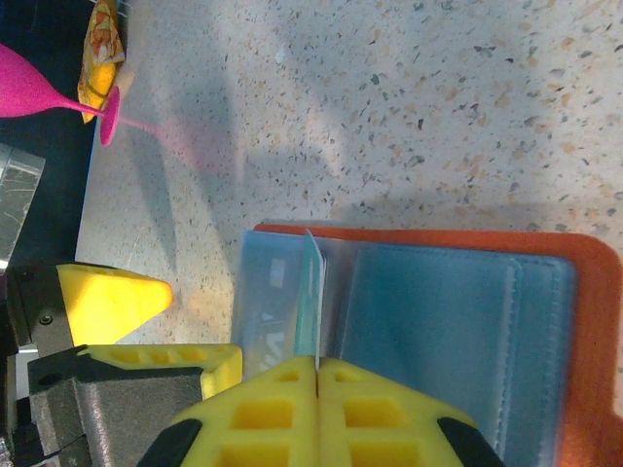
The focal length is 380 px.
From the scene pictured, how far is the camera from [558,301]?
3.01 inches

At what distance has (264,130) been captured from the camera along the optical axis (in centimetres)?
19.2

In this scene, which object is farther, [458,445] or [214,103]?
[214,103]

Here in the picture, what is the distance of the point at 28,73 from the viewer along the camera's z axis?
0.403m

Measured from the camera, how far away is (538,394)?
7.7 cm

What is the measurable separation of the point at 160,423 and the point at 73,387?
28 mm

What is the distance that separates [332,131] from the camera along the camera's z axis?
15.2 centimetres

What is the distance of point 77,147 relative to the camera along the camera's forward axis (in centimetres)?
58.2

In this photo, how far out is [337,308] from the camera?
5.08 inches

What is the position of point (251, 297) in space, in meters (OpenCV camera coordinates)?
(-0.026, 0.025, 0.163)

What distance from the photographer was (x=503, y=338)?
0.083m

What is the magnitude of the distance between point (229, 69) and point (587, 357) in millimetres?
227

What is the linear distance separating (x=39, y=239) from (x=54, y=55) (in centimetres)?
27.3

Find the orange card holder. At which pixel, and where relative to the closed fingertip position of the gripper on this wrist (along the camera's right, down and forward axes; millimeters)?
(584,390), offset (53, -4, -18)

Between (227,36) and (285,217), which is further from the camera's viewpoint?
(227,36)

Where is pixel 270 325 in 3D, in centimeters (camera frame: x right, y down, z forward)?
(-1.7, 3.4, 14.9)

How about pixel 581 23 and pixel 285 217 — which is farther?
pixel 285 217

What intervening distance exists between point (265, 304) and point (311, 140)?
0.233 feet
